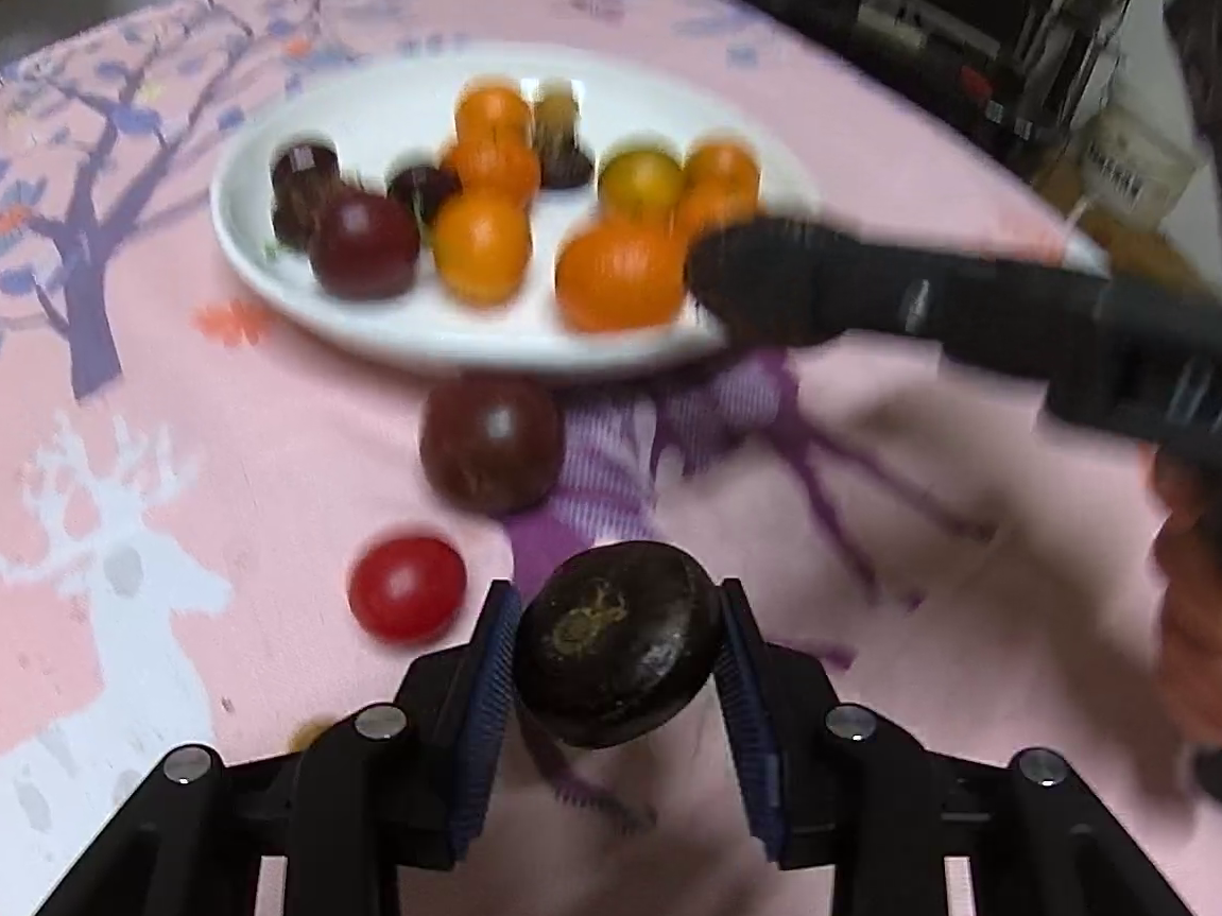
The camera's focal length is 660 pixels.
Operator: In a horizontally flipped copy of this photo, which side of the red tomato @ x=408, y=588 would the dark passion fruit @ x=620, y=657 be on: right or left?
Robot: left
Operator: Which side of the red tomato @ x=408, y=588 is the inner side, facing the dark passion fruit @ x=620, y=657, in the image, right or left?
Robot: right
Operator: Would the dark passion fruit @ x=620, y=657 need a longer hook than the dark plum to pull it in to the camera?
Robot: no
